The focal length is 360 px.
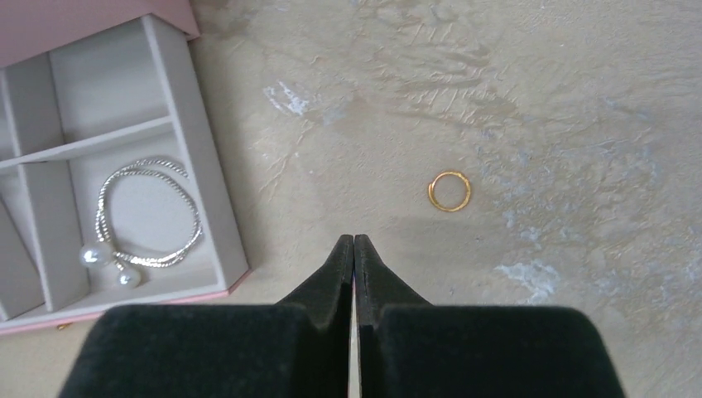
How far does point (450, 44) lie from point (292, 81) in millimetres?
82

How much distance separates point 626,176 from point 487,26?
0.102m

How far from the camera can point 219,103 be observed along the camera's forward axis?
19.1 cm

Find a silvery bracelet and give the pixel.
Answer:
(150,212)

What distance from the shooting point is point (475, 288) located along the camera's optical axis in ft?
0.633

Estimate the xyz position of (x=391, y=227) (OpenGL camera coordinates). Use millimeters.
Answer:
(18, -12, -192)

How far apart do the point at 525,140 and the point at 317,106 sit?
4.21 inches

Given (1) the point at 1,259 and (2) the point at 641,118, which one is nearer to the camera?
(2) the point at 641,118

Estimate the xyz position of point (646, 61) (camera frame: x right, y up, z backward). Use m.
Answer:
(0.138, 0.068, -0.170)

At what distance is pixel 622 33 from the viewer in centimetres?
16.9

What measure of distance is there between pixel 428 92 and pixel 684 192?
0.137 m

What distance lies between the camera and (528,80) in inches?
6.92

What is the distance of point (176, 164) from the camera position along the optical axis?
19.0cm

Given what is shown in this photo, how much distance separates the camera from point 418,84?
0.181 meters

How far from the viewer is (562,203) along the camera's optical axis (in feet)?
0.599

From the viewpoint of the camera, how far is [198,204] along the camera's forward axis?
0.167 m
